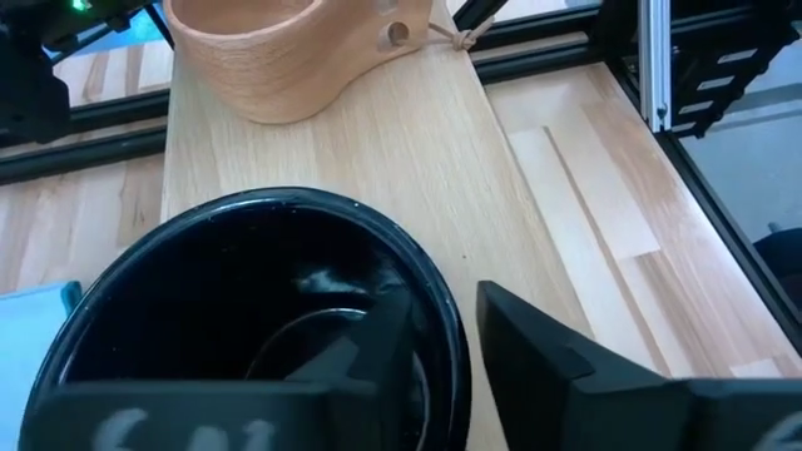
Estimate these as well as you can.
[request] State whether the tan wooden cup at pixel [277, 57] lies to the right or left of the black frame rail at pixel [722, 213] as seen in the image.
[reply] Left.
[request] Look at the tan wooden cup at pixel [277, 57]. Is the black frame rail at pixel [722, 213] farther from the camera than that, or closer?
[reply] Farther.
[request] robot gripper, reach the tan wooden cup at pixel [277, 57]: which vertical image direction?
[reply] Up.
